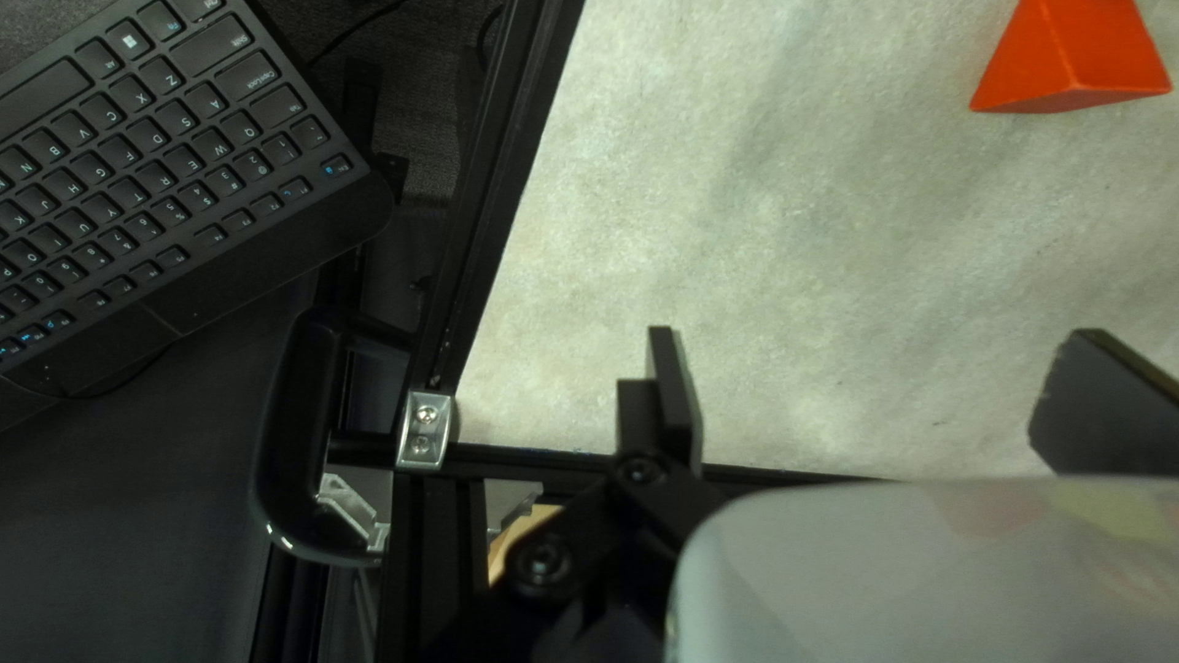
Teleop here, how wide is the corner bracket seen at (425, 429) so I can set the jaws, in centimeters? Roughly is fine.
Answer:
2 cm
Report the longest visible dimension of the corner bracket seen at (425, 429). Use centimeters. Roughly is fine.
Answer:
3 cm
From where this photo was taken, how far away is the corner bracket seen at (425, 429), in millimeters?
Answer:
283 mm
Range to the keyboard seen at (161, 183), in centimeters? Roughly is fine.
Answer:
36 cm
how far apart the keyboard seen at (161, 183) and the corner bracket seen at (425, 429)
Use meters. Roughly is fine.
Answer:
0.22 m
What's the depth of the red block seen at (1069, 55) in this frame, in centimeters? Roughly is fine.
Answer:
20 cm
